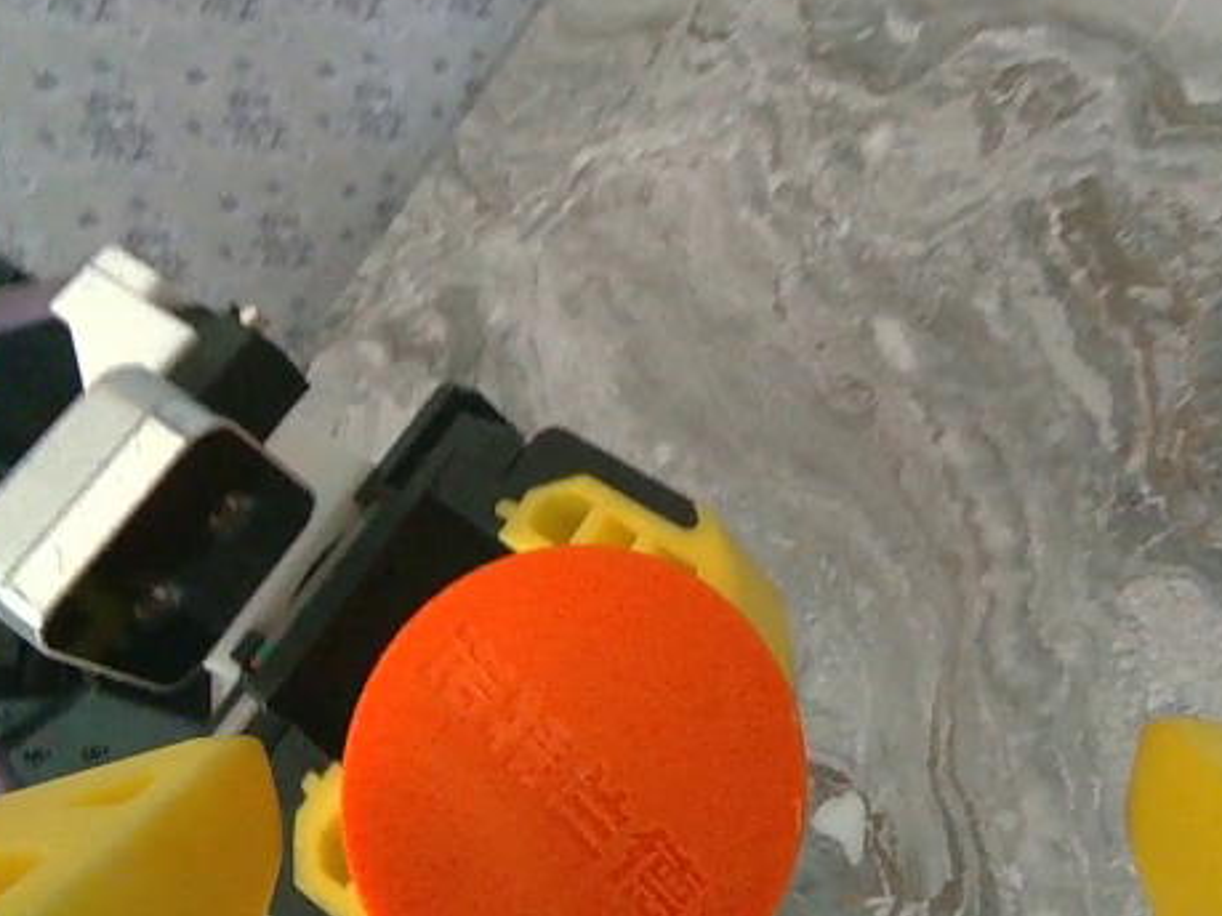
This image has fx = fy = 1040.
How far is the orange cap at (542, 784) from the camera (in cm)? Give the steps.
Real size ≈ 4.8 cm
Endpoints: (344, 784), (805, 784)
Size in the image = 805 - 344 = 461 px
Depth = focal length * real size / size in the image = 1040 * 4.8 / 461 = 10.8 cm
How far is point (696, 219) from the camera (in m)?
0.53
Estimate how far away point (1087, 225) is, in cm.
38.5
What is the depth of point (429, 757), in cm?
10.9
